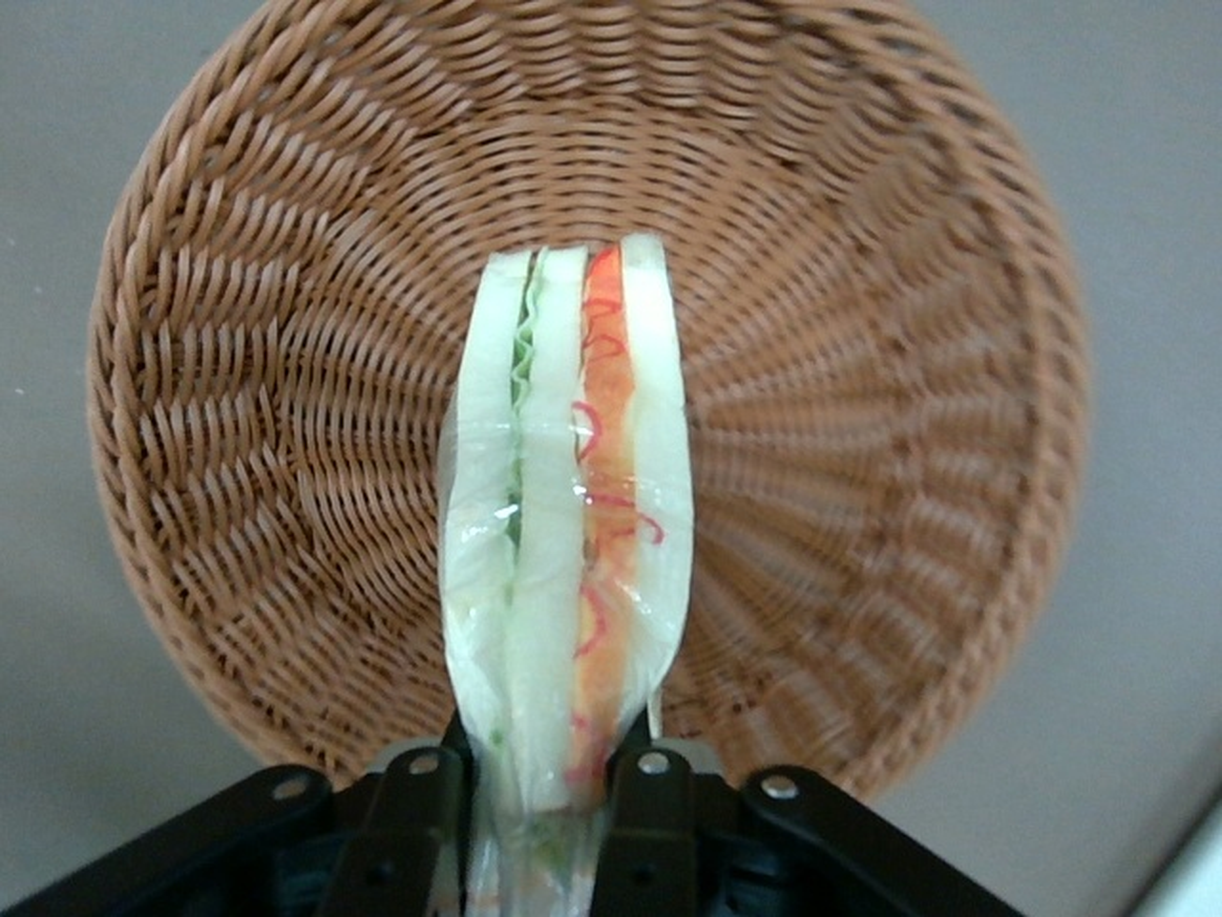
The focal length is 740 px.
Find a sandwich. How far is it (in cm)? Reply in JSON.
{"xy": [568, 516], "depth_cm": 14.5}
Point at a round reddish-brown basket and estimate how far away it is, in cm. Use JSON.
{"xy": [898, 383], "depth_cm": 25.1}
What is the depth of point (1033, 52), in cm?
24.0
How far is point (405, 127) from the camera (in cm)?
23.3
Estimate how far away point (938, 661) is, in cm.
23.4
